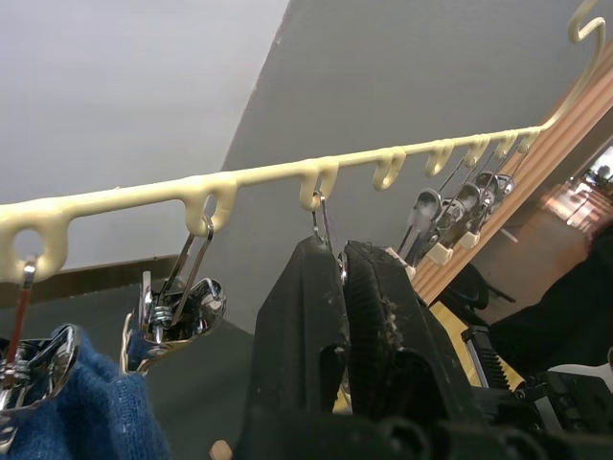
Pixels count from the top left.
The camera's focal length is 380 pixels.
Q: Depth to the spot at (333, 300), please. Roughly is fine.
A: About 71 mm
Q: Depth order question: does the spot at (151, 201) come after the spot at (155, 56) going away from the camera?
A: No
Q: What is the depth value of the spot at (442, 365)? Roughly is fine.
A: About 64 mm
Q: Which is the more faraway one, the spot at (82, 213) or the spot at (380, 333)?
A: The spot at (82, 213)
Q: what depth is the spot at (427, 368) at
Roughly is fine.
A: About 63 mm
Q: Estimate, in the real 3D scene, the distance from the spot at (155, 56) to the spot at (442, 365). Roughly is fine.
A: About 861 mm
